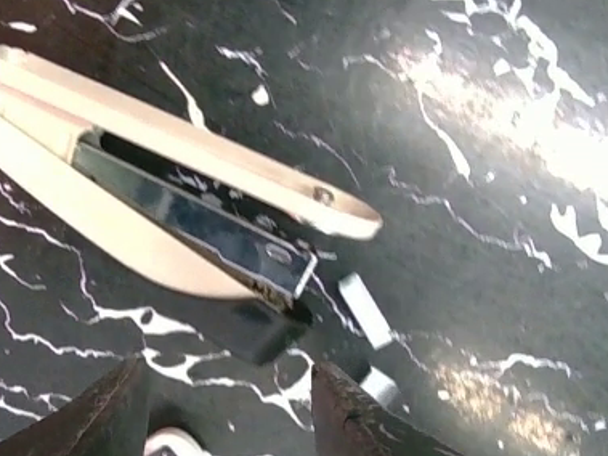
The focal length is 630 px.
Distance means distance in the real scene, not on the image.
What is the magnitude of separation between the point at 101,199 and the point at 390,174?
10.4 centimetres

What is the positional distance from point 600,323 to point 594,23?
10.4 cm

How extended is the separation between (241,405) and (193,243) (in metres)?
0.075

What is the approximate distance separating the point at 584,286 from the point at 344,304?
8.7cm

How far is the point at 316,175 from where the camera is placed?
237 mm

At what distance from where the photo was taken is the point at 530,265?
0.237 m

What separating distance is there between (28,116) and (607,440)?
0.245 meters

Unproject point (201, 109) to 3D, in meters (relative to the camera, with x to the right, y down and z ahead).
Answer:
(-0.039, -0.044, 0.236)

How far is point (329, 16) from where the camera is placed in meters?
0.230

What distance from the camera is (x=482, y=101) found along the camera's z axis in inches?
9.09

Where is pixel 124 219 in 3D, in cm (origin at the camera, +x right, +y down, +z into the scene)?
(-6.3, -0.3, 21.6)

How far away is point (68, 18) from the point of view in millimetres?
235

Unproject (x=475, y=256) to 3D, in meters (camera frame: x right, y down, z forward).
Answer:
(0.062, 0.011, 0.238)

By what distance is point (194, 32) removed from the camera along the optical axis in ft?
0.765

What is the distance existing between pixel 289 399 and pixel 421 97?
0.125 metres

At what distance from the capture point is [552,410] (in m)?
0.243

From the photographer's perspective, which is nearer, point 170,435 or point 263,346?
point 263,346

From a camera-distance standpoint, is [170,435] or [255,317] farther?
[170,435]

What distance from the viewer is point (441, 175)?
235mm

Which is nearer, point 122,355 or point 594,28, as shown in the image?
point 594,28

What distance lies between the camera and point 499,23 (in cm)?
22.7
